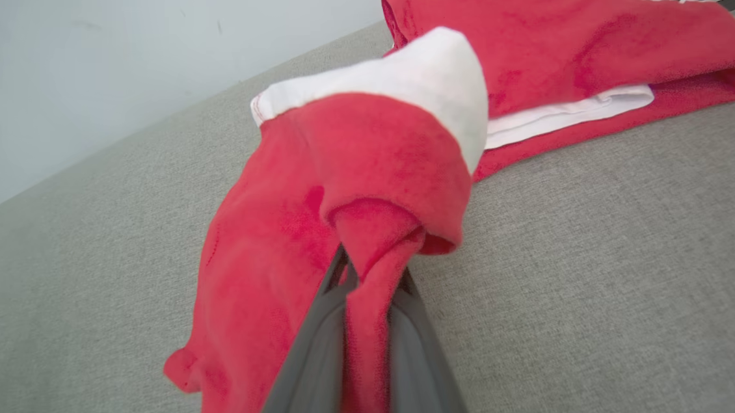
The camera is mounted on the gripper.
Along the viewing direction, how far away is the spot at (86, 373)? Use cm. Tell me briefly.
The camera is 22.8 centimeters from the spot at (86, 373).
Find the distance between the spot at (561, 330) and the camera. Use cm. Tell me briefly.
Roughly 14.5 centimeters from the viewpoint.
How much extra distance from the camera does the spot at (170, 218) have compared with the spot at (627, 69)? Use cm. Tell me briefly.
About 9.7 centimeters.
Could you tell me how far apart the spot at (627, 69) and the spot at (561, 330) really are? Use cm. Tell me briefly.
I'd say 15.6 centimeters.
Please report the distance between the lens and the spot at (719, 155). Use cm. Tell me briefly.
Close to 16.3 centimeters.
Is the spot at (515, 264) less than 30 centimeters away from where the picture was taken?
yes
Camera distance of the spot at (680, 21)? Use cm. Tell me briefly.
18.3 centimeters.
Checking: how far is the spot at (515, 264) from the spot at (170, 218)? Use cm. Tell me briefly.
It comes to 27.7 centimeters.
